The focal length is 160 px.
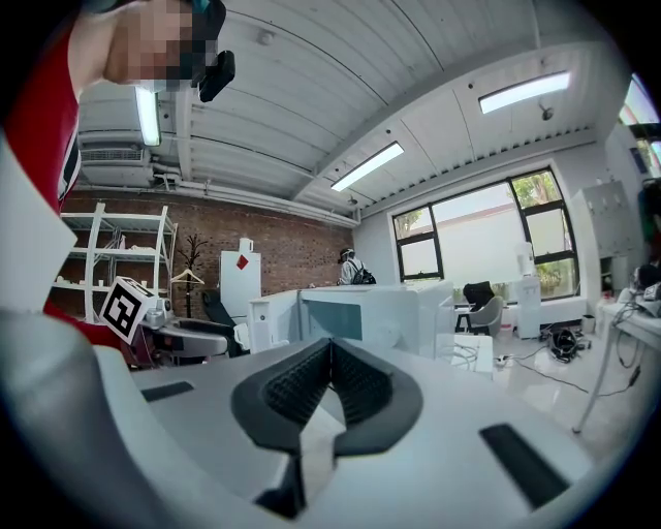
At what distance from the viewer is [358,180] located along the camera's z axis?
2.64 m

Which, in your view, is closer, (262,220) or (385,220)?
(262,220)

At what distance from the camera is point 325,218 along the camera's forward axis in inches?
132.24

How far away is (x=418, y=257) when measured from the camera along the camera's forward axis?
120.02 inches

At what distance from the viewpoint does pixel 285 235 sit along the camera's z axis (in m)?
2.95

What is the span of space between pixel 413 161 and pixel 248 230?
3.01 m

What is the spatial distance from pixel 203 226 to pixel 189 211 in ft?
1.20

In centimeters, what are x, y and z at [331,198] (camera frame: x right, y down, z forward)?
(-0.2, -138.3, 324.0)

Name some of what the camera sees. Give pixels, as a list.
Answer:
- microwave (362, 316)

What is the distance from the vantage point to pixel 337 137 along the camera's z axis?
171.3cm

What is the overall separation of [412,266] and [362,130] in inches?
106.38

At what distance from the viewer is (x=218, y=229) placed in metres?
2.19

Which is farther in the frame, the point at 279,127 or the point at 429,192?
the point at 429,192

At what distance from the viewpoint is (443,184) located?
2.32 meters

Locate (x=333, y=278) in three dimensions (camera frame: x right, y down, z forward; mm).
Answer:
(45, 359, 3508)

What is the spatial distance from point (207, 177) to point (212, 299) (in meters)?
2.12

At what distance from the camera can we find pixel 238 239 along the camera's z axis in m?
2.38

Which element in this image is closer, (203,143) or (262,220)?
(203,143)
